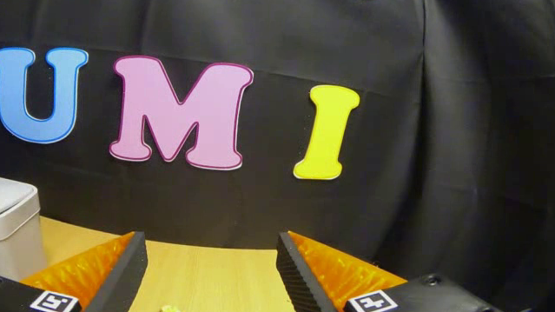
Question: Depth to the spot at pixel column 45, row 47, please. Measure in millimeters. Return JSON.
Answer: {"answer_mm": 515}

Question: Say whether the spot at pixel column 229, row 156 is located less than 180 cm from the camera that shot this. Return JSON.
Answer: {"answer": true}

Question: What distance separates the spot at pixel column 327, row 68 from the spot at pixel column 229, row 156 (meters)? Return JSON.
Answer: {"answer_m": 0.392}

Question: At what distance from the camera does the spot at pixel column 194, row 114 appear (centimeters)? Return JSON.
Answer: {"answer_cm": 68.9}

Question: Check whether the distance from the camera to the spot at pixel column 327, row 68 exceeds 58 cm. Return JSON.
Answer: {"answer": true}

